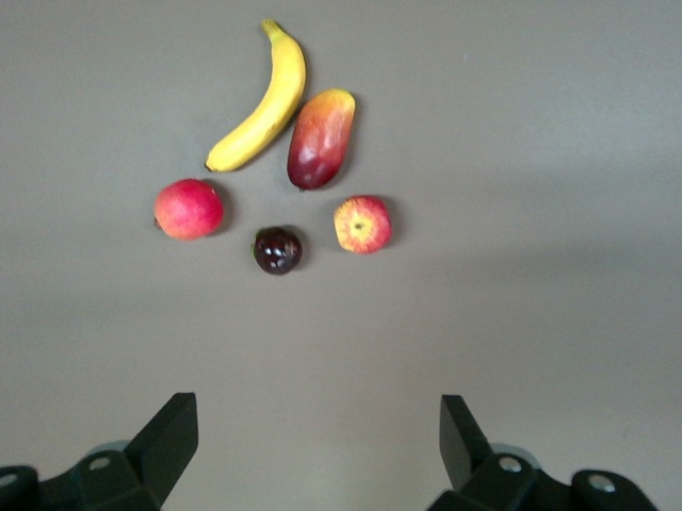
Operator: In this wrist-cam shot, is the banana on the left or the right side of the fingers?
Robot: Left
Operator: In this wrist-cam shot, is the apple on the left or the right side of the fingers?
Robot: Right
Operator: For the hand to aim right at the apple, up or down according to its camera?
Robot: Up
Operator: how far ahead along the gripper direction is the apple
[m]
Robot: 0.312 meters
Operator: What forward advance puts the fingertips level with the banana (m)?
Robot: 0.337 meters
